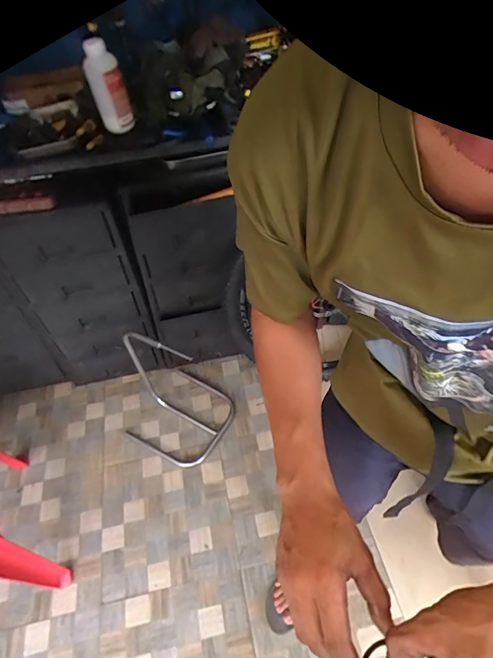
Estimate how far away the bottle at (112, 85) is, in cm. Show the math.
Endpoints: (89, 37), (123, 134)
Physical span ≈ 23.3 cm
Span in pixels = √((123 - 89)² + (134 - 37)²) = 103 px
Focal length ≈ 400 px
Depth = focal length · physical span / span in pixels = 400 · 23.3 / 103 = 90.5 cm
